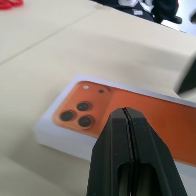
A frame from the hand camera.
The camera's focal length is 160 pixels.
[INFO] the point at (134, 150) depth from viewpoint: 6.0 cm
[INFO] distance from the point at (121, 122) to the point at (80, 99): 9.3 cm
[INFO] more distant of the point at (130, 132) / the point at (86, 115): the point at (86, 115)
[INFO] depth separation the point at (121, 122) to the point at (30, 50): 21.7 cm
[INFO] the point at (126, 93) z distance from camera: 17.0 cm
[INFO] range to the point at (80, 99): 16.2 cm
